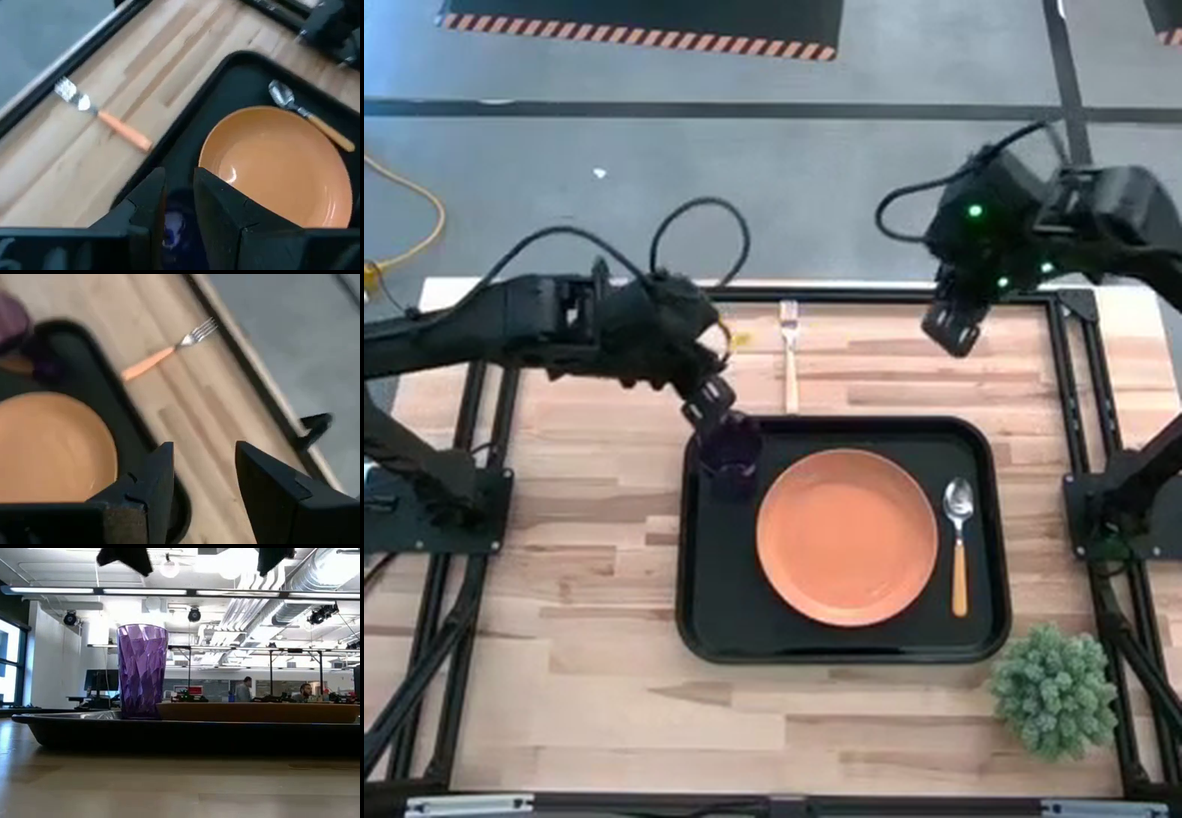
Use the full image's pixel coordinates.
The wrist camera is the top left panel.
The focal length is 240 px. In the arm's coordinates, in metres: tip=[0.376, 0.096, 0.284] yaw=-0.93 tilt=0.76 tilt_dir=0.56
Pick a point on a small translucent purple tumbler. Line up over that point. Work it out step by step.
Small translucent purple tumbler: pixel (174, 226)
Spot straight below the gripper: (152, 223)
Offset right in the picture: about 0.034 m
Offset up in the picture: about -0.003 m
Picture right, in the arm's axes = (cos(yaw), sin(yaw)) = (cos(-0.93), sin(-0.93)) = (0.598, -0.802)
Picture up, in the arm's axes = (-sin(yaw), cos(yaw)) = (0.802, 0.598)
Move = offset right * picture right + offset up * picture up = 0.034 * (0.598, -0.802) + (-0.003) * (0.802, 0.598) = (0.018, -0.029) m
Target = tip + move = (0.376, 0.096) + (0.018, -0.029) = (0.394, 0.067) m
Length of the move = sqrt(0.018^2 + (-0.029)^2) = 0.034 m
Lined up before the move (within 0.02 m)? 0.034 >= 0.02, so no
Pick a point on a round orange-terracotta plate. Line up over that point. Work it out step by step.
Round orange-terracotta plate: pixel (275, 166)
Spot straight below the gripper: (152, 223)
Offset right in the picture: about 0.214 m
Offset up in the picture: about 0.095 m
Picture right, in the arm's axes = (cos(yaw), sin(yaw)) = (cos(-0.93), sin(-0.93)) = (0.598, -0.802)
Picture up, in the arm's axes = (-sin(yaw), cos(yaw)) = (0.802, 0.598)
Move = offset right * picture right + offset up * picture up = 0.214 * (0.598, -0.802) + 0.095 * (0.802, 0.598) = (0.204, -0.115) m
Target = tip + move = (0.376, 0.096) + (0.204, -0.115) = (0.580, -0.019) m
Length of the move = sqrt(0.204^2 + (-0.115)^2) = 0.234 m
Lined up before the move (within 0.02 m)? 0.234 >= 0.02, so no
